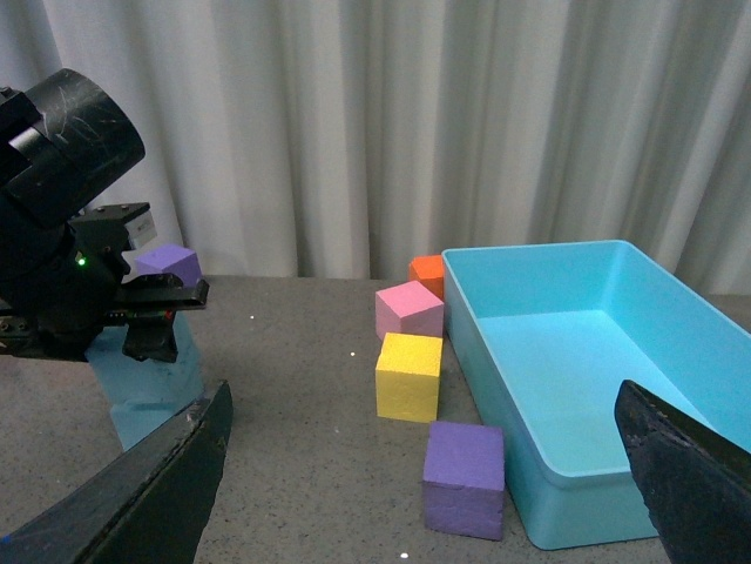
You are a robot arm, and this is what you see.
The resting blue block at (147, 390) lies roughly 34.3 cm from the fingertips.
